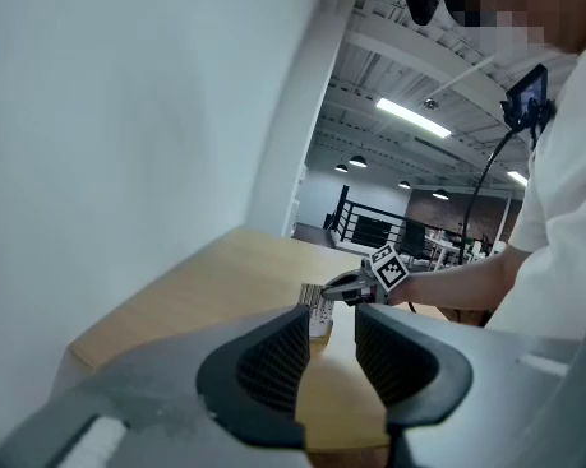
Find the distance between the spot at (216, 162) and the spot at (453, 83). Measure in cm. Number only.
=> 230.5
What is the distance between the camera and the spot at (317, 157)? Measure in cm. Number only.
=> 377.7
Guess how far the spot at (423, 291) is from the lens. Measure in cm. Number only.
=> 37.3
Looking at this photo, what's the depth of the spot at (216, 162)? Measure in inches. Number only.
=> 25.2
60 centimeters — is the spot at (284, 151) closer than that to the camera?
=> No.
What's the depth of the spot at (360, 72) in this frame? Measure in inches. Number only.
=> 79.6
